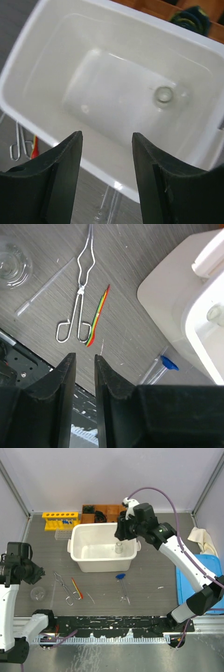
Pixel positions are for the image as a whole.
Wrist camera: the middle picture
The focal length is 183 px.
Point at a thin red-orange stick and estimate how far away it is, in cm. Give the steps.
Position in the image: (98, 315)
Opposite edges: (88, 346), (106, 288)
Size in pixels = sqrt((106 - 88)^2 + (346 - 288)^2) = 61 px
Actual size: about 13.4 cm
Depth = focal length * actual size / size in pixels = 183 * 13.4 / 61 = 40.2 cm
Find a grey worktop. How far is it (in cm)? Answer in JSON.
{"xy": [133, 252], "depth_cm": 36.4}
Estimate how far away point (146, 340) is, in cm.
47.0
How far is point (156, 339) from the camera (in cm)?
47.8
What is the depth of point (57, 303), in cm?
36.4
